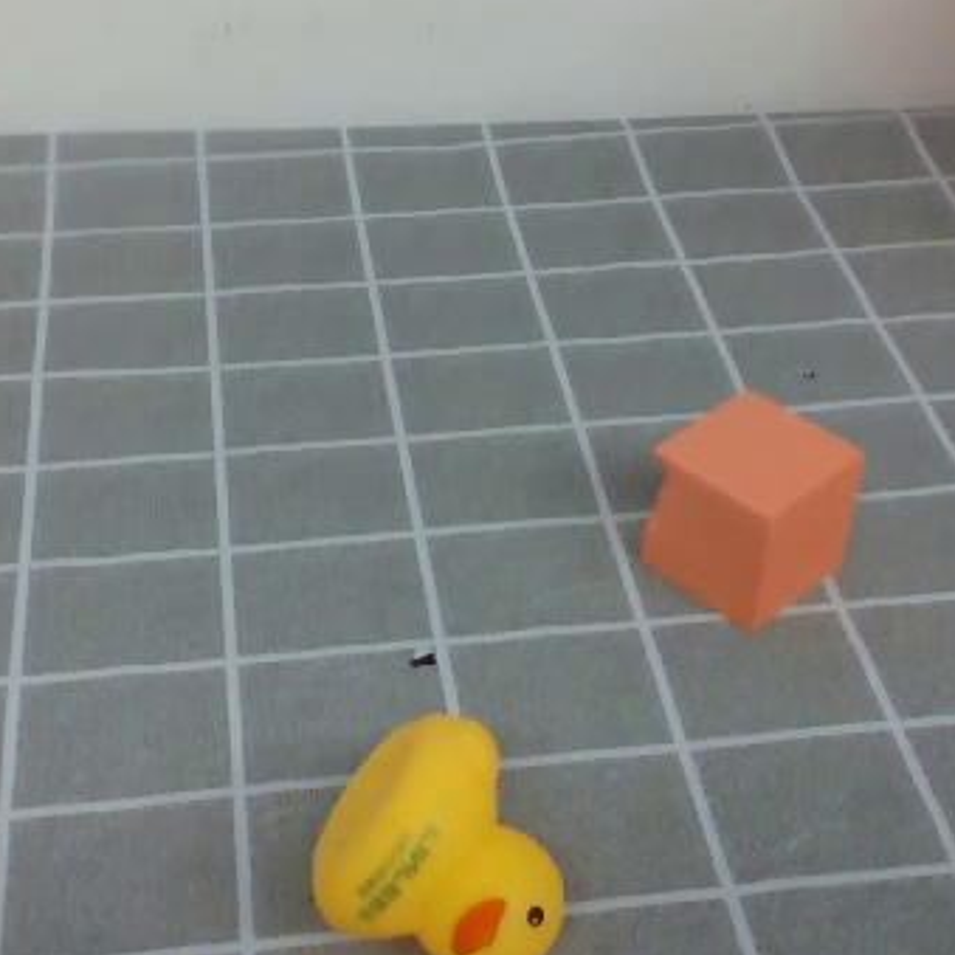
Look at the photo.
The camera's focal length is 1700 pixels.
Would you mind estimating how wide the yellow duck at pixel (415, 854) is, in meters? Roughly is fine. Looks like 0.05 meters.
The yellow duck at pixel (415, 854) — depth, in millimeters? Roughly 320 millimeters from the viewpoint.
